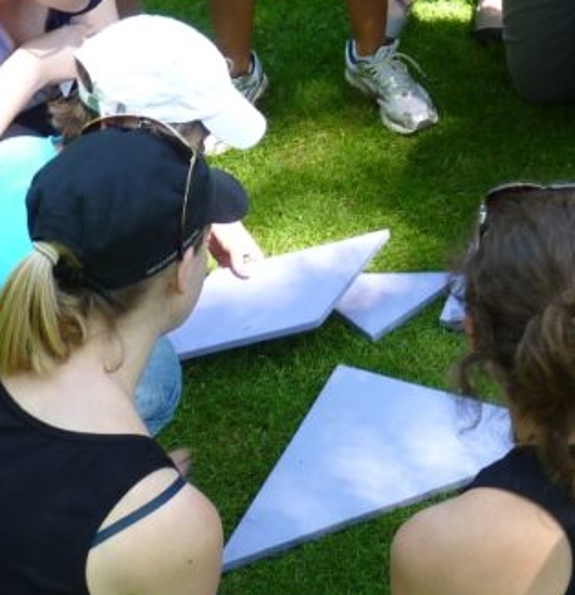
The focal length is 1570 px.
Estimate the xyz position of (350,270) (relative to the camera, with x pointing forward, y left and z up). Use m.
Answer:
(3.53, -0.14, 0.06)

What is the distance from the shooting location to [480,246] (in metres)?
1.97

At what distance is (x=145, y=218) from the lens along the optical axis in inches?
83.1

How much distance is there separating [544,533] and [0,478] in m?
0.69

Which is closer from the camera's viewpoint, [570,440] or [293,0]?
[570,440]

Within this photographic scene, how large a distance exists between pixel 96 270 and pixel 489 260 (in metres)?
0.53

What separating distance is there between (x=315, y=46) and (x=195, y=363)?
1220 mm

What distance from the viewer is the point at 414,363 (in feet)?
11.2

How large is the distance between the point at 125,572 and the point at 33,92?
4.22ft

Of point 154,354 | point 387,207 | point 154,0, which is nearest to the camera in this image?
point 154,354

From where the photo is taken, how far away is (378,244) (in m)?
3.62

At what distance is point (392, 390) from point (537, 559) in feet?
4.72

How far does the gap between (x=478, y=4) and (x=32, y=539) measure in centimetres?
265

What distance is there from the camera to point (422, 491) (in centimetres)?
311

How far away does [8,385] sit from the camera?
210 centimetres

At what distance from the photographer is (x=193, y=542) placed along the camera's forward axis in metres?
2.12

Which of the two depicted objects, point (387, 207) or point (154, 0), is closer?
point (387, 207)

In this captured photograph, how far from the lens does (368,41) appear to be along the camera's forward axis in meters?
3.99

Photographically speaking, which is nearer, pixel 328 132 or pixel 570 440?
pixel 570 440

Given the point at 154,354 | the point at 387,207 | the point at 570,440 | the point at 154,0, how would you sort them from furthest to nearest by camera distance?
the point at 154,0 > the point at 387,207 > the point at 154,354 > the point at 570,440

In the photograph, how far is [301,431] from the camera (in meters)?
3.25

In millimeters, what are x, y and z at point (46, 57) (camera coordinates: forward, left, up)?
(3073, 471, 470)

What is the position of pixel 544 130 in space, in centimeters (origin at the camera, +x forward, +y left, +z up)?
(392, -65, 42)
